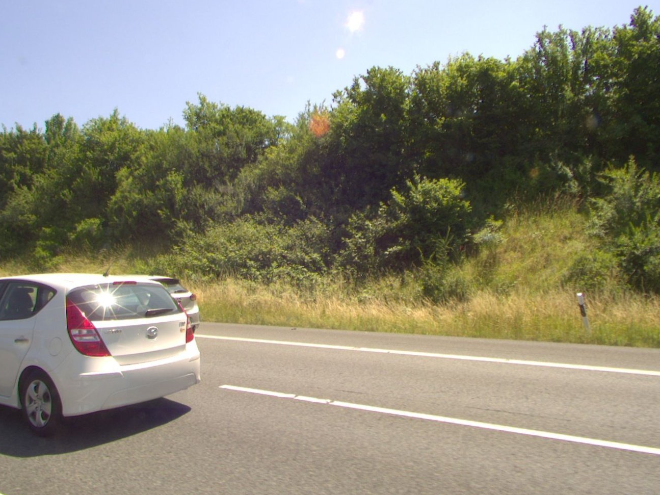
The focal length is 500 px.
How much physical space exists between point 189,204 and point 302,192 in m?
7.23

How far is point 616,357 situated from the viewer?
9.34 metres

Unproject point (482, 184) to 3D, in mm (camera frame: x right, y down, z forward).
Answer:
(6405, -2557, 22301)

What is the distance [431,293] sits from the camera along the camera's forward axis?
16.7m

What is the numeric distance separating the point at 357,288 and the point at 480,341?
7462 millimetres

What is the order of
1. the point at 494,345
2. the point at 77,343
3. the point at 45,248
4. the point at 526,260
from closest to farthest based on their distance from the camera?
the point at 77,343, the point at 494,345, the point at 526,260, the point at 45,248

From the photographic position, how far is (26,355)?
14.4 ft

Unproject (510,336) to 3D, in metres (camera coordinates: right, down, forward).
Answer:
(4.04, 1.95, 11.76)

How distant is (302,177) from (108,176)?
16.0 metres

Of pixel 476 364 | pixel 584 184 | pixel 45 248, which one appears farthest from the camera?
pixel 45 248

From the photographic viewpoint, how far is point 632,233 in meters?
16.1

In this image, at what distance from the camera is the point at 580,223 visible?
61.7 ft

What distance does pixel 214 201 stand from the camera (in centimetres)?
2680

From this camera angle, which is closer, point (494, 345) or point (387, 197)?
point (494, 345)

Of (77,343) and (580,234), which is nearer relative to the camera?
(77,343)

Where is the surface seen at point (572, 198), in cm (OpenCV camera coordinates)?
(924, -179, 2056)

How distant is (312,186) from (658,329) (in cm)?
1641

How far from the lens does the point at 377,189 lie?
2441 centimetres

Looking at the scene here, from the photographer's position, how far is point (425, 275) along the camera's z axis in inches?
675

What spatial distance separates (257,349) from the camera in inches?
383

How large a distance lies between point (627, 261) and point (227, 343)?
38.4ft

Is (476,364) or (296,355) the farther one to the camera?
(296,355)

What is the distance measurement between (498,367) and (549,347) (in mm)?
2765
